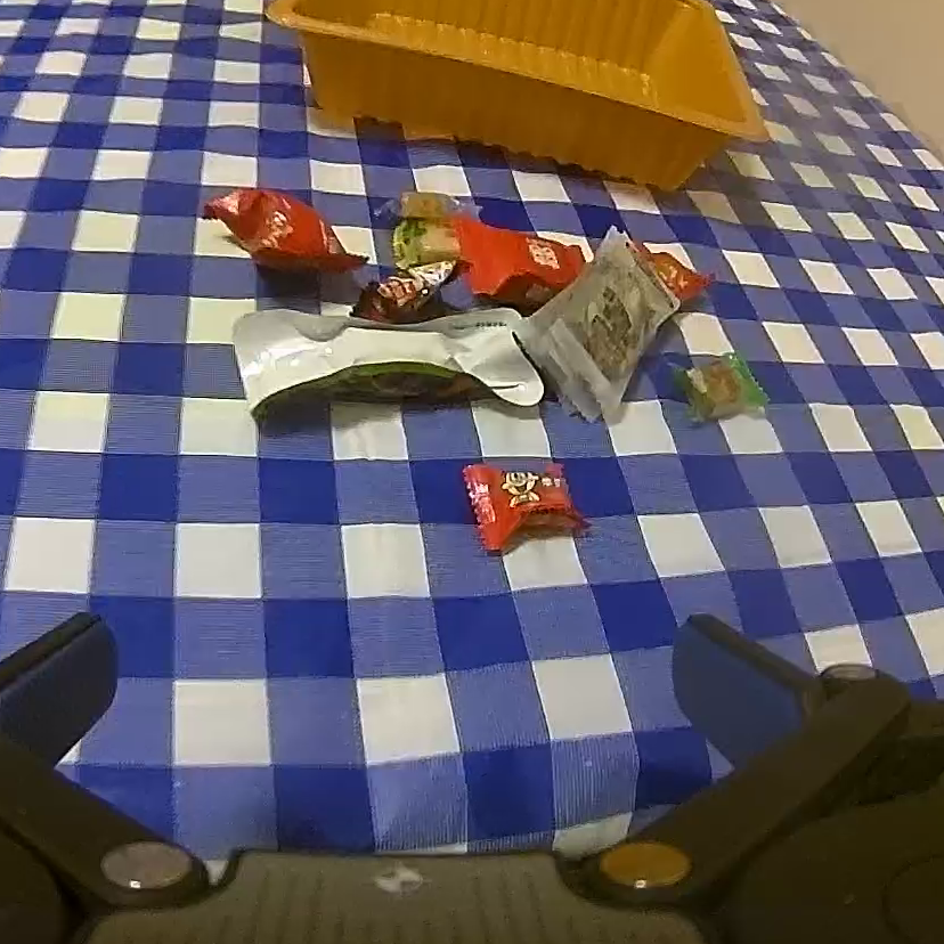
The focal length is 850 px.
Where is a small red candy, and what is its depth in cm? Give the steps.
Position in the image: (525, 501)
Endpoints: (471, 513), (567, 485)
Apparent size = sqrt((567 - 471)^2 + (513 - 485)^2) = 100 px
Real size: about 3.6 cm
Depth = focal length * real size / apparent size = 850 * 3.6 / 100 = 30.6 cm
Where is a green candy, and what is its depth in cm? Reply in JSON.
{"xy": [724, 387], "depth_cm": 34.5}
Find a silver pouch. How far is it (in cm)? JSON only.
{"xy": [385, 369], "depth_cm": 30.7}
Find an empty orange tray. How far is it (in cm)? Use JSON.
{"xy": [693, 128], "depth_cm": 41.8}
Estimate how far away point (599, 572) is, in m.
0.289
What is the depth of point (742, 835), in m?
0.063
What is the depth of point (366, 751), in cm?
23.3
